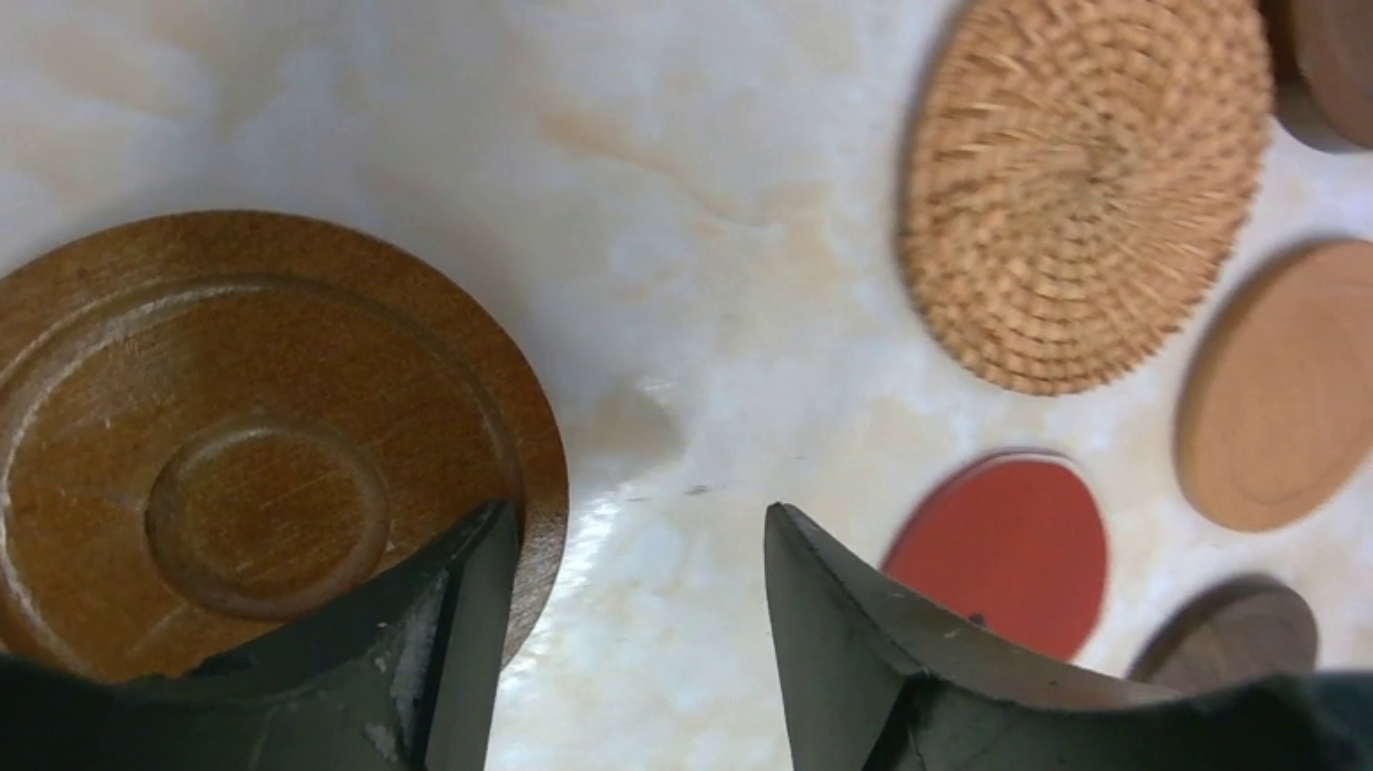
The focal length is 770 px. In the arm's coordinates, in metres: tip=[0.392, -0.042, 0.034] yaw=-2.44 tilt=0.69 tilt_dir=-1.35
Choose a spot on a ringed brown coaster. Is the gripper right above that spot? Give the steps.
Ringed brown coaster: pixel (224, 443)
Going straight down, the gripper lands at: (601, 491)
Offset right in the picture ≈ -0.071 m
Offset up in the picture ≈ 0.020 m
Picture right, in the arm's axes = (cos(yaw), sin(yaw)) = (cos(-2.44), sin(-2.44)) = (-0.764, -0.645)
Picture up, in the arm's axes = (-sin(yaw), cos(yaw)) = (0.645, -0.764)
Move = offset right · picture right + offset up · picture up = -0.071 · (-0.764, -0.645) + 0.020 · (0.645, -0.764) = (0.067, 0.031) m
Target = tip + move = (0.392, -0.042) + (0.067, 0.031) = (0.459, -0.011) m
Distance to move = √(0.067² + 0.031²) = 0.074 m
Lined up (within 0.02 m)? 0.074 ≥ 0.02, so no
